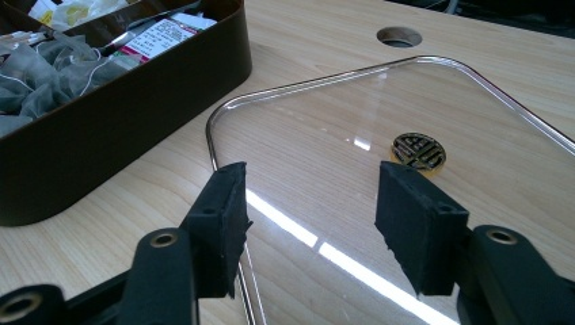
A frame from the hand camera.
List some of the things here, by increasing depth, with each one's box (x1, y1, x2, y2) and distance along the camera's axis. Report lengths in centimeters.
dark brown box: [0, 0, 251, 226]; 17.6 cm
round black gold button: [391, 133, 446, 172]; 18.1 cm
tea bag: [20, 83, 71, 119]; 19.9 cm
tea bag: [60, 57, 126, 98]; 20.6 cm
tea bag: [0, 45, 58, 91]; 20.9 cm
clear plastic tray: [206, 57, 575, 324]; 22.5 cm
tea bag: [35, 32, 96, 65]; 22.7 cm

